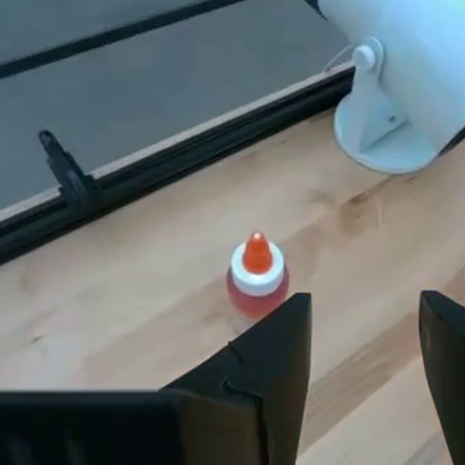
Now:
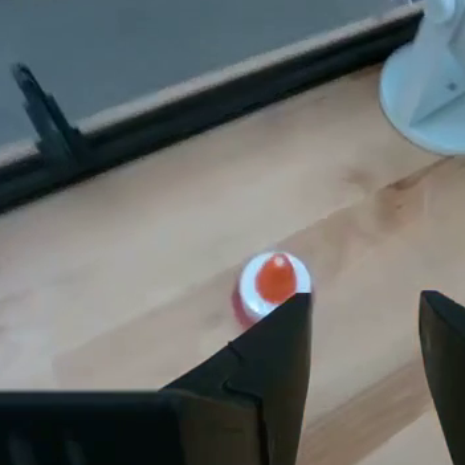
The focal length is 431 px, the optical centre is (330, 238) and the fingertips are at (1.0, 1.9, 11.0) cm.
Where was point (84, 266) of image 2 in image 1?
[101, 285]
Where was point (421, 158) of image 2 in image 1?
[372, 177]
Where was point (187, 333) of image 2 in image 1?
[189, 331]
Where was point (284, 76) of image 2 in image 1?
[255, 122]
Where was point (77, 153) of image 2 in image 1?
[92, 193]
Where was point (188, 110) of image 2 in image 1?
[179, 155]
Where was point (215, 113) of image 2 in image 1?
[201, 156]
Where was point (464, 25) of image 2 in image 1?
[385, 69]
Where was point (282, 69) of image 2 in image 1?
[253, 118]
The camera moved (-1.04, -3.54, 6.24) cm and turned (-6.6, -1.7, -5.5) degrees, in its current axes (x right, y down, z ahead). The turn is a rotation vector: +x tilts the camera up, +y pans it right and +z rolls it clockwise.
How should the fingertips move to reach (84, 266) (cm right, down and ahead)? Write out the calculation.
Same point in image 1: (101, 285)
Lens distortion: small
With the camera's turn undone = (101, 285) rotated by (6.6, 1.7, 5.5) degrees = (117, 214)
Parallax in y = 214 - 266 = -52 px
Pixels from centre = 214 - 238 = -24 px
Depth = (focal length × move down - pixels from centre × move ahead) / parallax = (431 × (-3.54) - (-24) × 6.24) / (-52) = (-1525.74 - (-149.76)) / (-52) = -1375.98 / (-52) = 26.5 cm
Right of the camera ≈ -15.3 cm
Down from the camera ≈ 1.8 cm
Offset = (right, down, depth) - fingertips = (-15.3, 1.8, 26.5) - (1.0, 1.9, 11.0) = (-16.3, -0.1, 15.5) cm
Between the fingers? no
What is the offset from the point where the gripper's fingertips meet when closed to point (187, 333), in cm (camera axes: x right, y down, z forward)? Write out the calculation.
Same point in image 1: (189, 331)
Lens distortion: small
With the camera's turn undone = (189, 331) rotated by (6.6, 1.7, 5.5) degrees = (199, 267)
Parallax in y = 267 - 333 = -66 px
Pixels from centre = 267 - 238 = 29 px
Depth = (focal length × move down - pixels from centre × move ahead) / parallax = (431 × (-3.54) - 29 × 6.24) / (-66) = (-1525.74 - 180.96) / (-66) = -1706.7 / (-66) = 25.9 cm
Right of the camera = (x - centre x) × depth / focal length = (187 - 330) × 25.9 / 431 = -8.6 cm
Down from the camera = (y - centre y) × depth / focal length = (333 - 238) × 25.9 / 431 = 5.7 cm
Offset = (right, down, depth) - fingertips = (-8.6, 5.7, 25.9) - (1.0, 1.9, 11.0) = (-9.6, 3.8, 14.9) cm
Between the fingers? no
